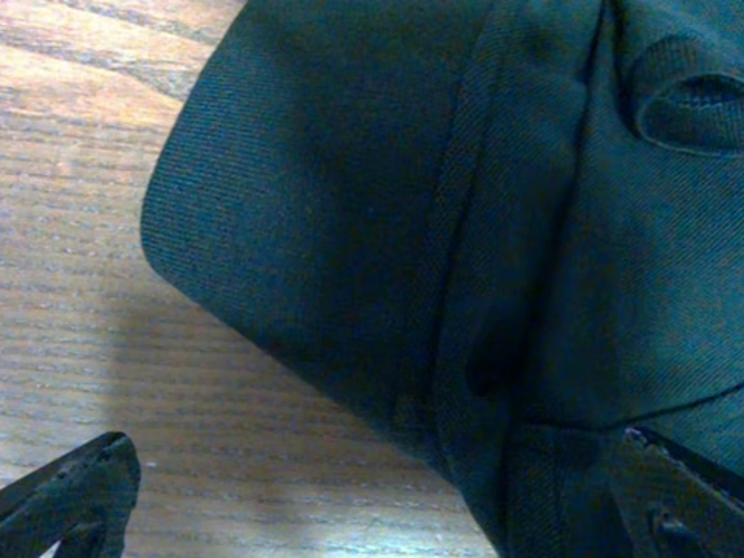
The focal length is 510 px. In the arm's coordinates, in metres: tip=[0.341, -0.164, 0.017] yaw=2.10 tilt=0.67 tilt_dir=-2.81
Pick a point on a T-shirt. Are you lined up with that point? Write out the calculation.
T-shirt: at (509, 202)
Spot straight below the gripper: (356, 441)
Gap right in the picture ≈ 0.030 m
Gap up in the picture ≈ 0.053 m
Picture right, in the arm's axes = (cos(yaw), sin(yaw)) = (cos(2.10), sin(2.10)) = (-0.505, 0.863)
Picture up, in the arm's axes = (-sin(yaw), cos(yaw)) = (-0.863, -0.505)
Move = gap right × picture right + gap up × picture up = 0.030 × (-0.505, 0.863) + 0.053 × (-0.863, -0.505) = (-0.061, -0.001) m
Target = tip + move = (0.341, -0.164) + (-0.061, -0.001) = (0.280, -0.165) m
Length of the move = √((-0.061)² + (-0.001)²) = 0.061 m
Lined up (within 0.02 m)? 0.061 ≥ 0.02, so no
